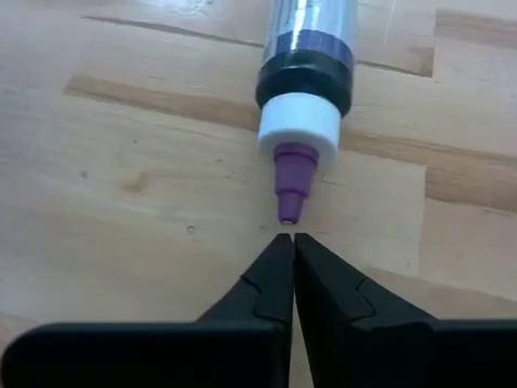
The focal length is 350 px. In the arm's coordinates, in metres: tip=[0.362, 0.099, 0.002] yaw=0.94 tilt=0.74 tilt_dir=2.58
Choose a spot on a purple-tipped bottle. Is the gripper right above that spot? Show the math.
Purple-tipped bottle: pixel (307, 87)
Spot straight below the gripper: (301, 262)
Offset right in the picture ≈ 0.003 m
Offset up in the picture ≈ 0.049 m
Picture right, in the arm's axes = (cos(yaw), sin(yaw)) = (cos(0.94), sin(0.94)) = (0.590, 0.808)
Picture up, in the arm's axes = (-sin(yaw), cos(yaw)) = (-0.808, 0.590)
Move = offset right × picture right + offset up × picture up = 0.003 × (0.590, 0.808) + 0.049 × (-0.808, 0.590) = (-0.038, 0.031) m
Target = tip + move = (0.362, 0.099) + (-0.038, 0.031) = (0.324, 0.130) m
Length of the move = √((-0.038)² + 0.031²) = 0.049 m
Lined up (within 0.02 m)? 0.049 ≥ 0.02, so no
